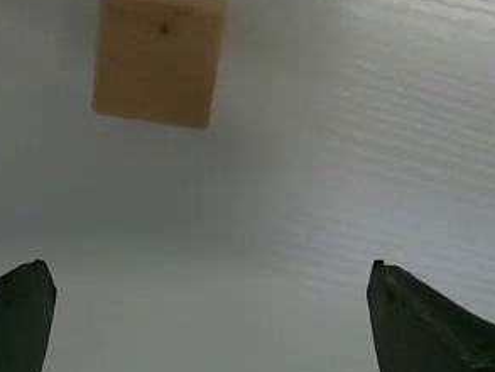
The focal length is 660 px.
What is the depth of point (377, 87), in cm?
19.4
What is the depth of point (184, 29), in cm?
15.9
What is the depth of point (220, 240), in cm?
21.6
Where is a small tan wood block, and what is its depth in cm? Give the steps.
Location: (161, 31)
Edge pixels: (99, 44), (217, 61)
Size in pixels = √((217 - 99)² + (61 - 44)²) = 119 px
Actual size ≈ 2.9 cm
Distance from the camera = focal length × actual size / size in pixels = 660 × 2.9 / 119 = 16.1 cm
